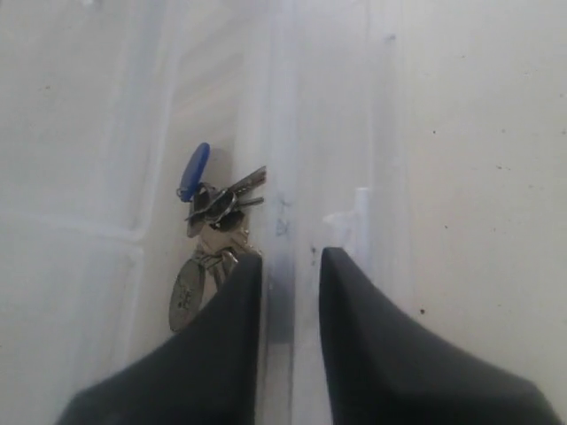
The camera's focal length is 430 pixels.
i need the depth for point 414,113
0.250 meters
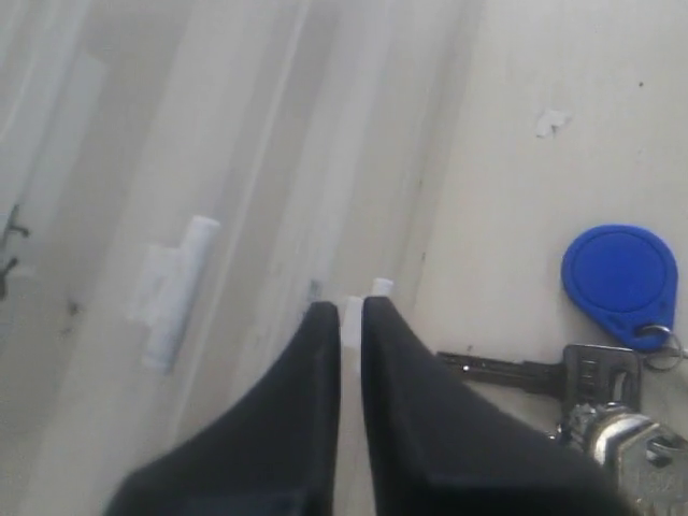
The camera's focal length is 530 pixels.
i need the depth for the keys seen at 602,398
0.154 meters
